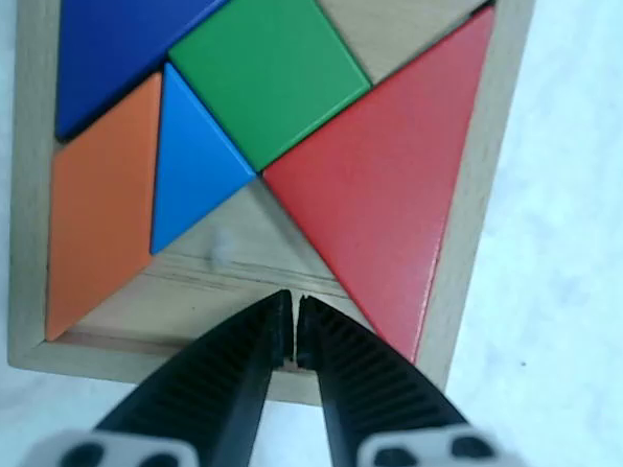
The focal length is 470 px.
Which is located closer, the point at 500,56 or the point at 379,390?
the point at 379,390

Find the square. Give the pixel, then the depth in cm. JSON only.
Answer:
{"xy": [270, 69], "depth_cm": 12.4}

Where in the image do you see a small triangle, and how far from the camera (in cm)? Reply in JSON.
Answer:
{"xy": [193, 164], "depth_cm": 12.8}

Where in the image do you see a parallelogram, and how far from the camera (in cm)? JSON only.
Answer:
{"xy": [102, 195], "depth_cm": 12.9}

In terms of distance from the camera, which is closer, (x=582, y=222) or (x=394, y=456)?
(x=394, y=456)

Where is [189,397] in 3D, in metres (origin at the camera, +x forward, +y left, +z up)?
(0.090, 0.023, -0.031)

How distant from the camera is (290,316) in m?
0.135

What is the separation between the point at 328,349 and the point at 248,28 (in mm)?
83

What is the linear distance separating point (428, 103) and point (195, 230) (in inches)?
2.91

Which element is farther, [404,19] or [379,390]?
[404,19]

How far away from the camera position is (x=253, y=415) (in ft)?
0.350

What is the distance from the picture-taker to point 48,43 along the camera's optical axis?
0.119 metres

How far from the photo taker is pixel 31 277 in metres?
0.132

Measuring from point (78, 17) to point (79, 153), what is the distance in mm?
34

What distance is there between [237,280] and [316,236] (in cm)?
2.7

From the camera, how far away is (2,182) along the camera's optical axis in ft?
0.416

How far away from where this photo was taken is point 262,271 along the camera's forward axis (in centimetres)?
14.1

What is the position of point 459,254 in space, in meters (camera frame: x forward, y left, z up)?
(0.138, -0.043, -0.006)

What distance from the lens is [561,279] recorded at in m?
0.140

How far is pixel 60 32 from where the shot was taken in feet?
0.390
